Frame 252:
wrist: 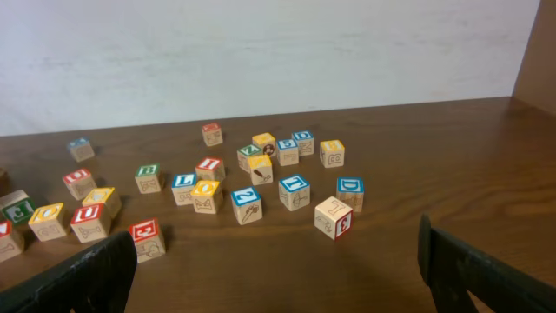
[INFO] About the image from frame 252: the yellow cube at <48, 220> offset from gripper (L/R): 26.4 centimetres to the left
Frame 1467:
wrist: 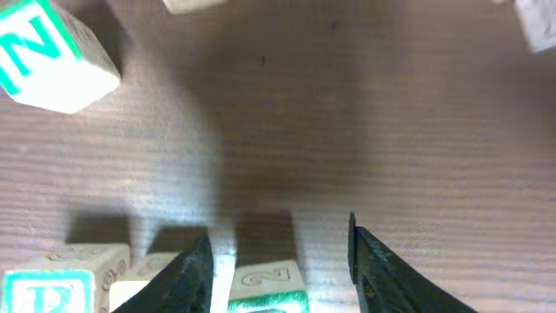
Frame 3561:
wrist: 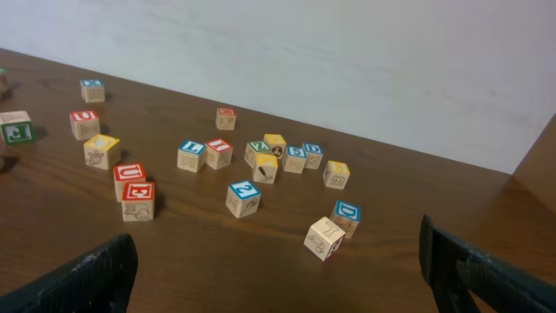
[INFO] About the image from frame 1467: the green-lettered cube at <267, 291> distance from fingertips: 2.4 centimetres
